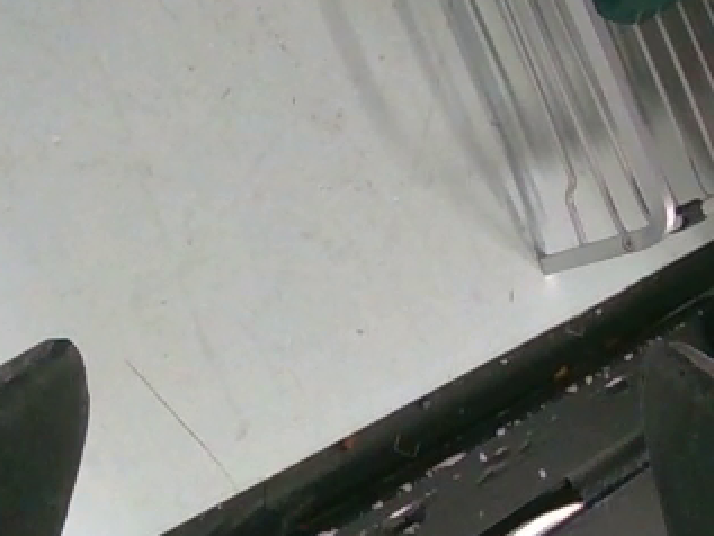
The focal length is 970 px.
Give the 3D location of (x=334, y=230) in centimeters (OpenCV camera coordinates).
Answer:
(-1.1, -1.8, 47.4)

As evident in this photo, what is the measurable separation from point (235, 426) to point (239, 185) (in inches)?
4.37

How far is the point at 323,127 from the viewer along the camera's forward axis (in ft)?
1.579

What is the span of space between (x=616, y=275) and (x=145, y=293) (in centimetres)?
28.0

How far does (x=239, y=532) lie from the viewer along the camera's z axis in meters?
0.430

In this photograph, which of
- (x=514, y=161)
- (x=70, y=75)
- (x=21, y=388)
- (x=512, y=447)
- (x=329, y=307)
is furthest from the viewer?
(x=514, y=161)

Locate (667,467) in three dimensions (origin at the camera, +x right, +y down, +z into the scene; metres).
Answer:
(0.043, 0.027, 0.133)

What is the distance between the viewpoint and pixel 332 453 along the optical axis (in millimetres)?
457

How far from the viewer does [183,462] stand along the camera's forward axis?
419 mm

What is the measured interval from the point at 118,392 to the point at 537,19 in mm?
325

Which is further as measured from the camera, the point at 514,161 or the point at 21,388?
the point at 514,161

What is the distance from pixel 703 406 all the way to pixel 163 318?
1.086ft

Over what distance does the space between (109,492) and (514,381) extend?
22.3 cm

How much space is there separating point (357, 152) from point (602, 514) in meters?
0.233

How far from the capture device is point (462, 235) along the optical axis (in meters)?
0.511

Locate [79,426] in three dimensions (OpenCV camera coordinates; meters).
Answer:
(-0.043, 0.024, 0.151)

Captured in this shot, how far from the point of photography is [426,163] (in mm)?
508

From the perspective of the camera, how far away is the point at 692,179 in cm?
60.2

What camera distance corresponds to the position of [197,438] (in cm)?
42.4

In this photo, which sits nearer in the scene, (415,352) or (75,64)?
(75,64)

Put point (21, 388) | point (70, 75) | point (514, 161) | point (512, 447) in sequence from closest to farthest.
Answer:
point (21, 388)
point (70, 75)
point (512, 447)
point (514, 161)

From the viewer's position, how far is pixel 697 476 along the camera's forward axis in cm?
12.2

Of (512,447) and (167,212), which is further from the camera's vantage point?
(512,447)
